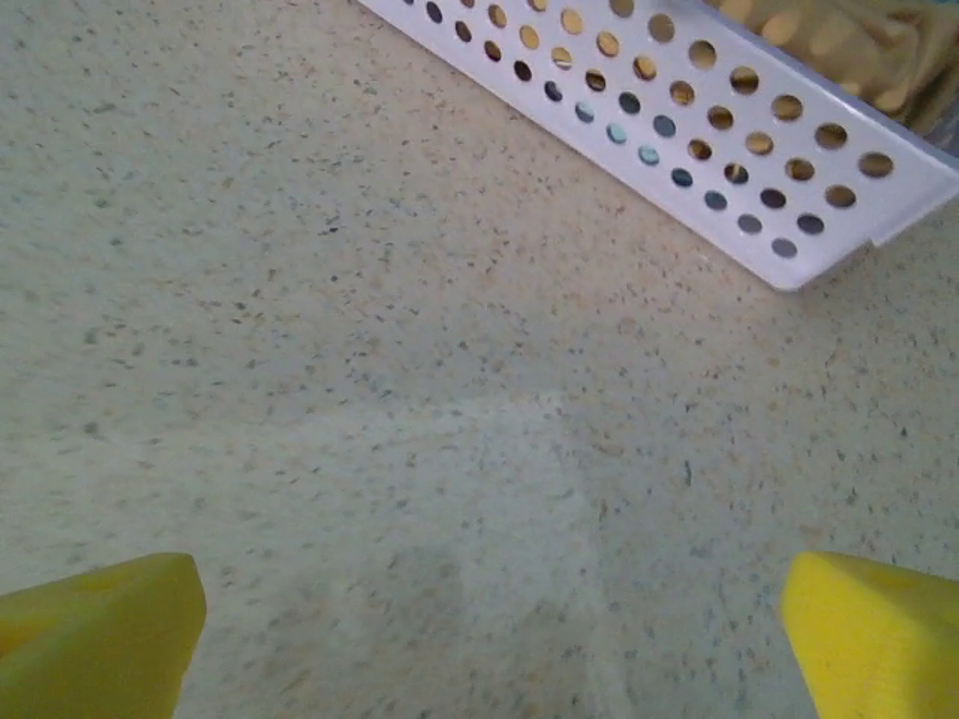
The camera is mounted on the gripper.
L/R offset from the fingertips to the tan cloth seen at (839, 30): 11.4 centimetres to the right.
gripper approach distance the tan cloth seen at (839, 30): 15.0 centimetres.
